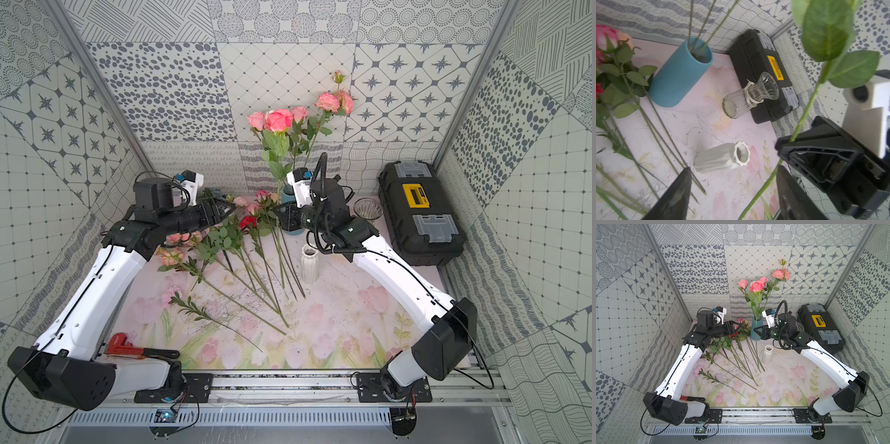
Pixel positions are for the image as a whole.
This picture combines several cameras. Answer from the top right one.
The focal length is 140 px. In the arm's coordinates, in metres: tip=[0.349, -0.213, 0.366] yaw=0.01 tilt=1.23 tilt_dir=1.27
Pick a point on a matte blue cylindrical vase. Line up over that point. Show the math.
Matte blue cylindrical vase: pixel (677, 75)
Going straight down, the gripper lands at: (627, 197)
Gap right in the image ≈ -0.013 m (measured in the arm's xy plane; from this camera angle, the point appears right of the landing spot)
Gap up in the image ≈ 0.208 m
Image right, in the arm's axes = (cos(yaw), sin(yaw)) = (cos(0.01), sin(0.01)) = (1.000, 0.010)
Image up, in the arm's axes = (-sin(yaw), cos(yaw)) = (-0.010, 1.000)
Move = gap right · image right + gap up · image up = -0.013 · (1.000, 0.010) + 0.208 · (-0.010, 1.000) = (-0.015, 0.208) m
Target = tip + move = (0.349, -0.213) + (-0.015, 0.208) = (0.334, -0.005) m
Distance to move = √((-0.015)² + 0.208²) = 0.209 m
Lined up before the move (within 0.02 m)? 0.209 ≥ 0.02, so no
